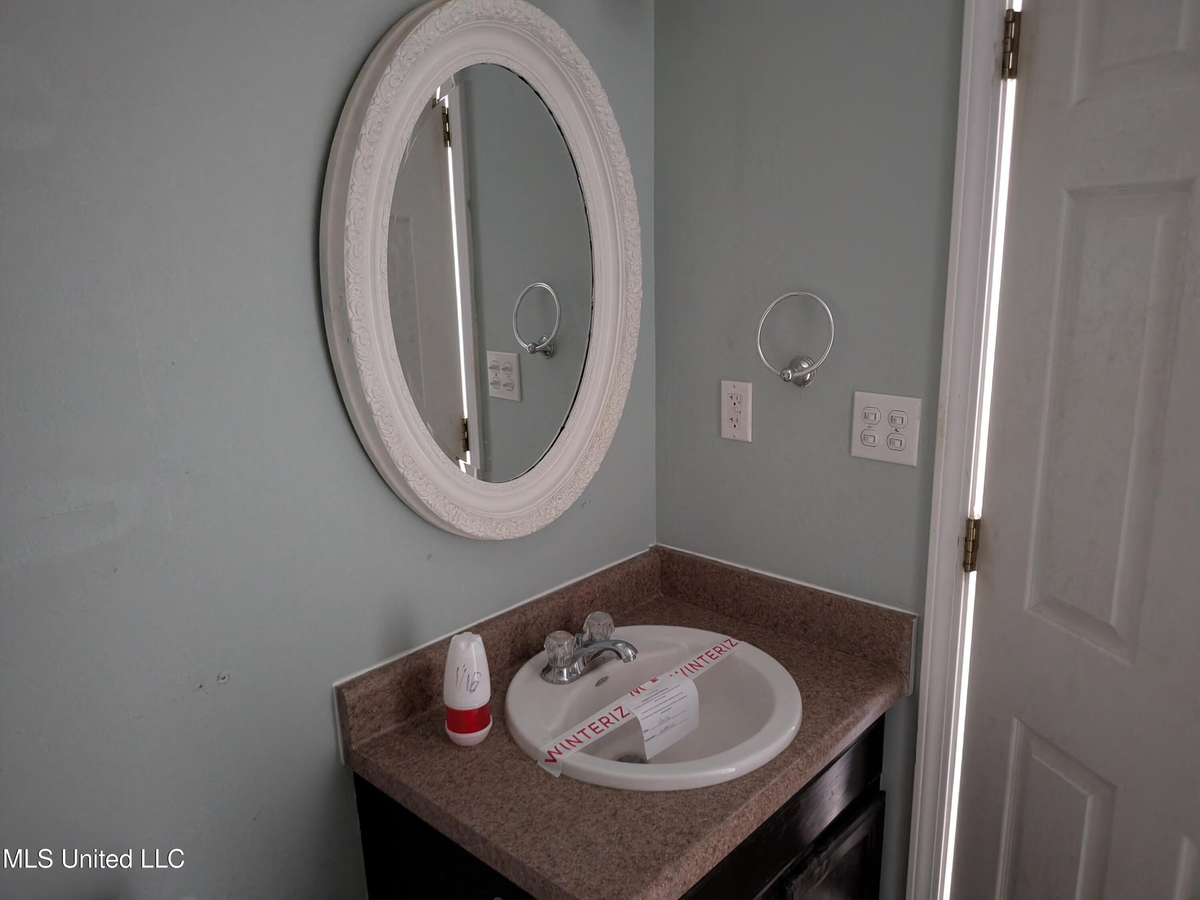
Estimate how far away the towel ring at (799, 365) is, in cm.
146.4
